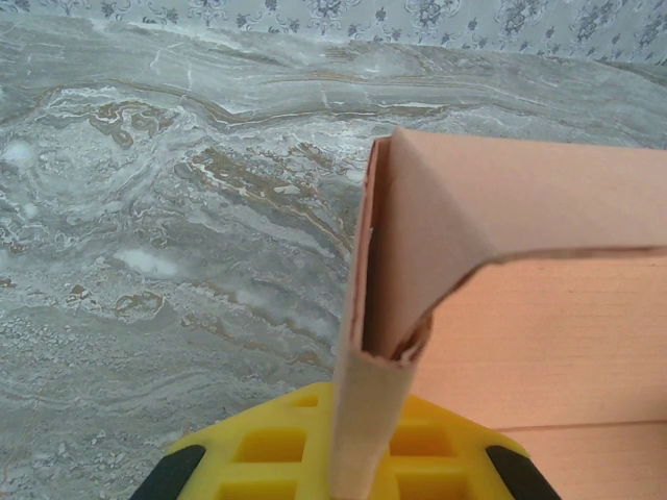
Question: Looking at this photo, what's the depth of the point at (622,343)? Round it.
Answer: 12 centimetres.

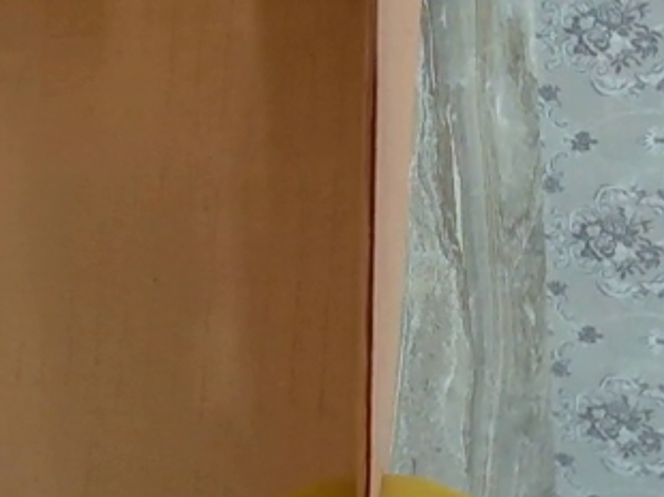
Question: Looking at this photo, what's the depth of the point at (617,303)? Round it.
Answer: 48 centimetres.

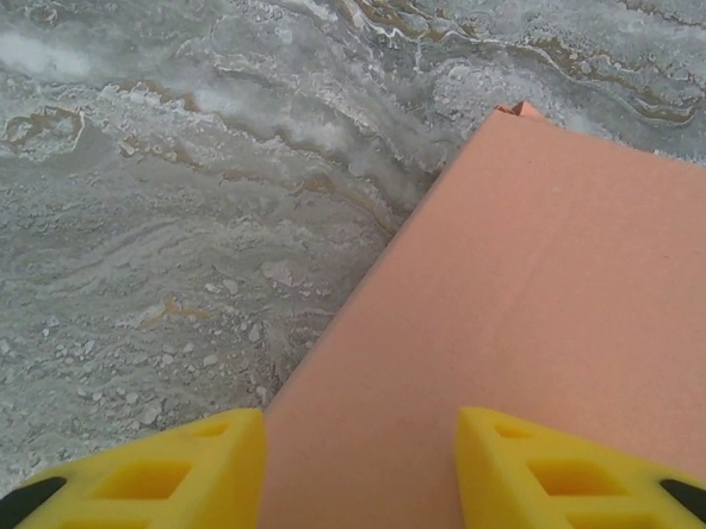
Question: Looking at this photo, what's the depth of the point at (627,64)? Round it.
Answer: 20 centimetres.

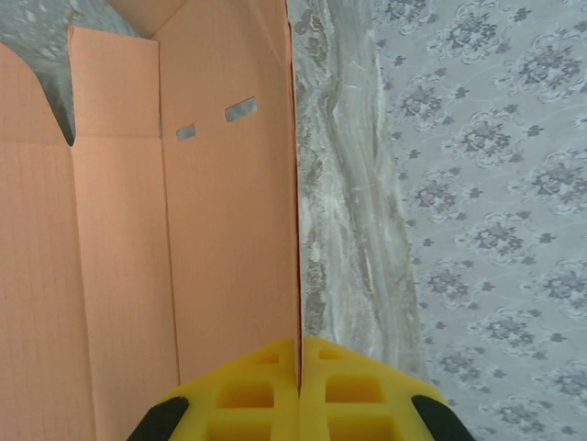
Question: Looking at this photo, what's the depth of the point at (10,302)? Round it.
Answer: 14 centimetres.

